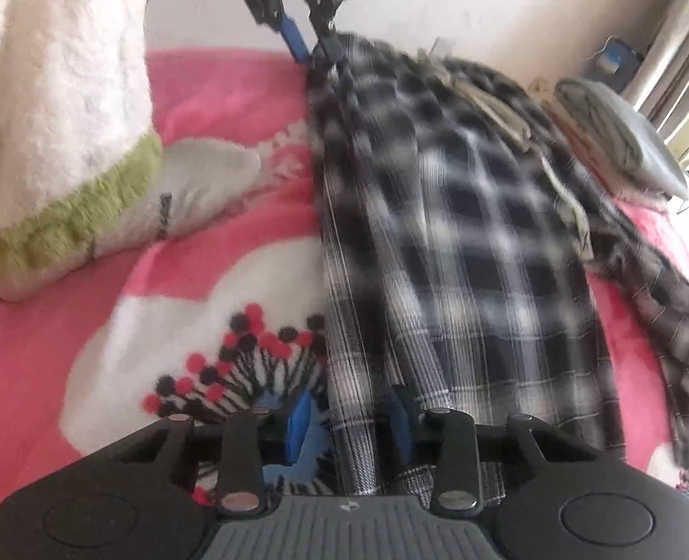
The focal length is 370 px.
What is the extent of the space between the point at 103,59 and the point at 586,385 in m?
0.33

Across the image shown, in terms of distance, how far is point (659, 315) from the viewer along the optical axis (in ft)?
0.89

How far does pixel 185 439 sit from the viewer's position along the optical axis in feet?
0.25

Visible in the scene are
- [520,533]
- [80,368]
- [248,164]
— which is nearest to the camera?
[520,533]

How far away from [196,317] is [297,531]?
13.4cm

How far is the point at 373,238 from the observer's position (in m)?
0.20

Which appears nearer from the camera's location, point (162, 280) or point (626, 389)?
point (162, 280)

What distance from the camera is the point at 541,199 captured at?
12.31 inches

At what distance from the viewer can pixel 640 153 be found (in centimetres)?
38.4

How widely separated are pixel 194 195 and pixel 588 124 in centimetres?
58.1

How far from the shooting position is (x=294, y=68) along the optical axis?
1.070 ft

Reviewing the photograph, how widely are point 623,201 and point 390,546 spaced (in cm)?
58.6

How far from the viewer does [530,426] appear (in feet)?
0.26

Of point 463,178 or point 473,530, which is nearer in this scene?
point 473,530

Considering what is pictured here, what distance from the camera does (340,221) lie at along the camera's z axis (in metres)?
0.21

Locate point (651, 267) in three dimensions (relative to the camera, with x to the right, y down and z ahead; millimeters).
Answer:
(330, -21, 299)

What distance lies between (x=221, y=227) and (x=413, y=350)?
0.12m

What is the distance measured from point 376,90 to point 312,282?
0.678ft

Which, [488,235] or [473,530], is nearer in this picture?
[473,530]

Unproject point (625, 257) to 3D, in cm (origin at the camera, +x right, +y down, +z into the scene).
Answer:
(28.1, -2.9, 29.3)

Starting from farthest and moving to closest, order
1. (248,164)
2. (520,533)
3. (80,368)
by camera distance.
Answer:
(248,164) → (80,368) → (520,533)

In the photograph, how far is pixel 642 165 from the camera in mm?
382

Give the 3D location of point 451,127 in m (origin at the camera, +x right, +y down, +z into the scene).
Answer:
(0.098, -0.143, 0.313)
